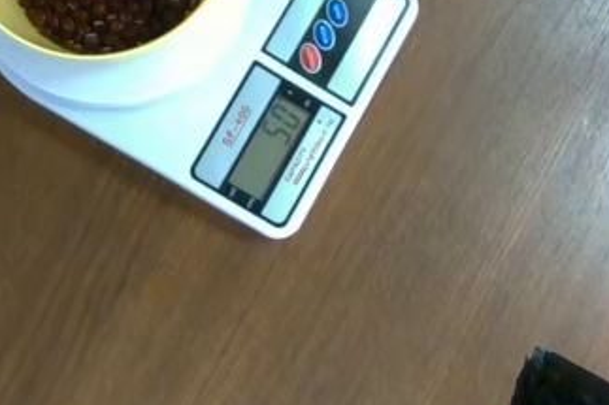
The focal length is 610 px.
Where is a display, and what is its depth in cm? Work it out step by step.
Pixel: (283, 123)
Opposite edges: (245, 190), (294, 104)
Span in the image = sqrt((294 - 245)**2 + (190 - 104)**2) = 99 px
Real span ~ 5.1 cm
Depth = focal length * real span / span in the image = 610 * 5.1 / 99 = 31.4 cm
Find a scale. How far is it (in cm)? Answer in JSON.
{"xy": [232, 112], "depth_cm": 31.0}
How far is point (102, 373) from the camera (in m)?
0.314
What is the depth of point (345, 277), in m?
0.323
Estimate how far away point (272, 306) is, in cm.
32.0
